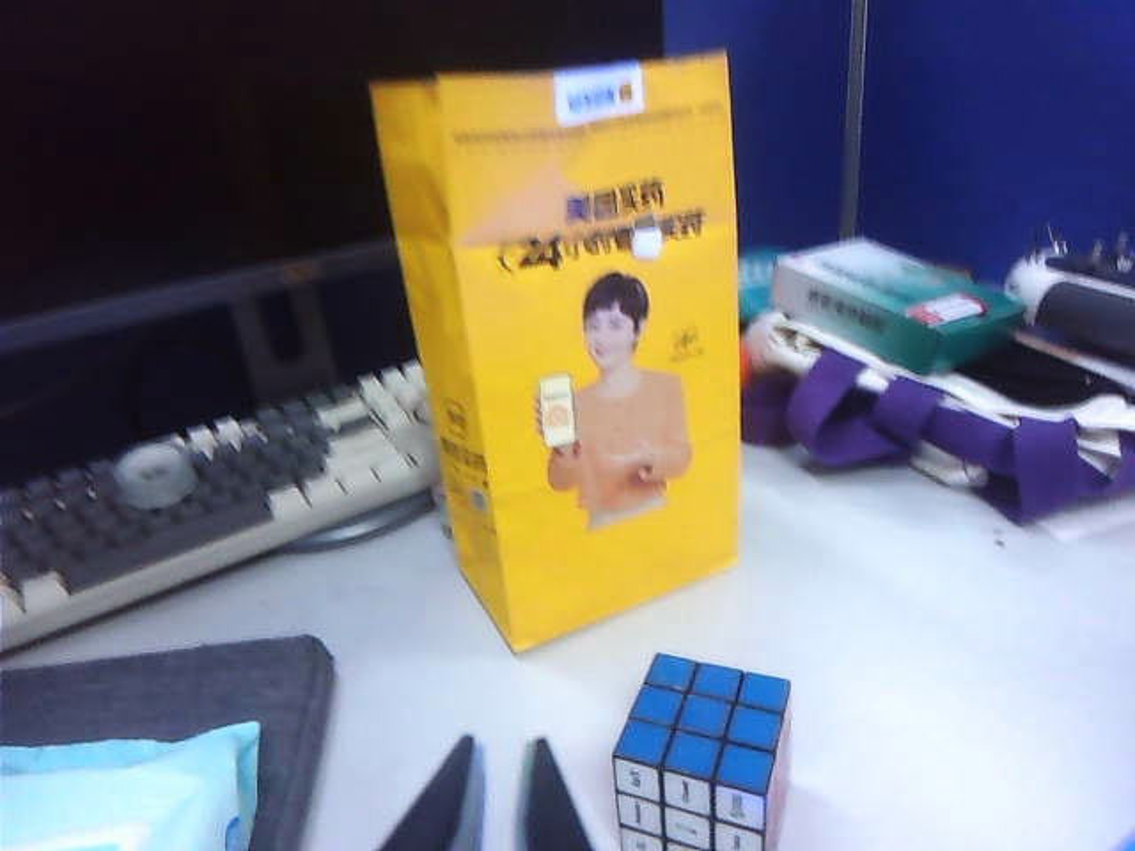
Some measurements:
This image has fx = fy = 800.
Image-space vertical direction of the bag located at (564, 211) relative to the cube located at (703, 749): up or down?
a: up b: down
a
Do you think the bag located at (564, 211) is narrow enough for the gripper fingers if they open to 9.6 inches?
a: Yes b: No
a
